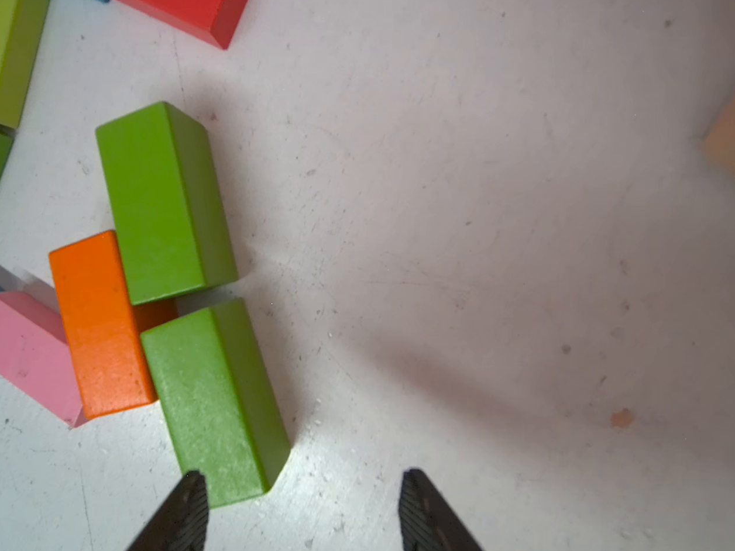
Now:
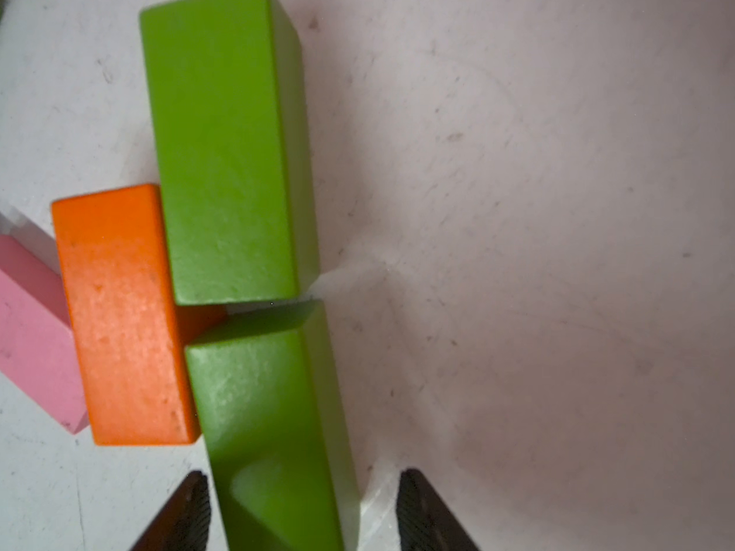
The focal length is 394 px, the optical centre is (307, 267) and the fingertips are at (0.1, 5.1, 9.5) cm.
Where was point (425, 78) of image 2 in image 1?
[286, 139]
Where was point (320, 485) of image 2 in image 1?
[238, 416]
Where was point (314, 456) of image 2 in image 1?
[231, 394]
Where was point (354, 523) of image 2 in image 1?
[279, 455]
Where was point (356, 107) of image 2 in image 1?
[247, 164]
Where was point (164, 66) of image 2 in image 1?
[111, 158]
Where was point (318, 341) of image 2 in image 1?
[235, 321]
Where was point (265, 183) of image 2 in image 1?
[177, 217]
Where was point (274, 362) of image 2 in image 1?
[196, 331]
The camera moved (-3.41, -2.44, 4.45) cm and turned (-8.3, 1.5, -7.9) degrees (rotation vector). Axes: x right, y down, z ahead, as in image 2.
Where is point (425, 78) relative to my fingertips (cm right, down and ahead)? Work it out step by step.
Same point in image 1: (286, 139)
Lens distortion: small
With the camera's turn undone = (286, 139) rotated by (8.3, -1.5, 7.9) degrees = (297, 70)
Shift in x = 297 - 425 = -128 px
Pixels from centre = 297 - 307 = -10 px
Depth = (focal length × move right - pixels from centre × move ahead) / shift = (394 × (-3.41) - (-10) × 4.45) / (-128) = (-1343.54 - (-44.5)) / (-128) = -1299.04 / (-128) = 10.1 cm
Right of the camera ≈ 3.1 cm
Down from the camera ≈ -4.6 cm
From the fingertips = (right, down, depth) - fingertips = (3.1, -4.6, 10.1) - (0.1, 5.1, 9.5) = (3.0, -9.7, 0.6) cm
Between the fingers? no
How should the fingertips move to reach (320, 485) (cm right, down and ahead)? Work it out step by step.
Same point in image 1: (238, 416)
Lens distortion: small
With the camera's turn undone = (238, 416) rotated by (8.3, -1.5, 7.9) degrees = (215, 344)
Shift in y = 344 - 485 = -141 px
Pixels from centre = 344 - 267 = 77 px
Depth = (focal length × move down - pixels from centre × move ahead) / shift = (394 × (-2.44) - 77 × 4.45) / (-141) = (-961.36 - 342.65) / (-141) = -1304.01 / (-141) = 9.2 cm
Right of the camera ≈ 0.3 cm
Down from the camera ≈ 4.8 cm
From the fingertips = (right, down, depth) - fingertips = (0.3, 4.8, 9.2) - (0.1, 5.1, 9.5) = (0.2, -0.3, -0.3) cm
Between the fingers? yes
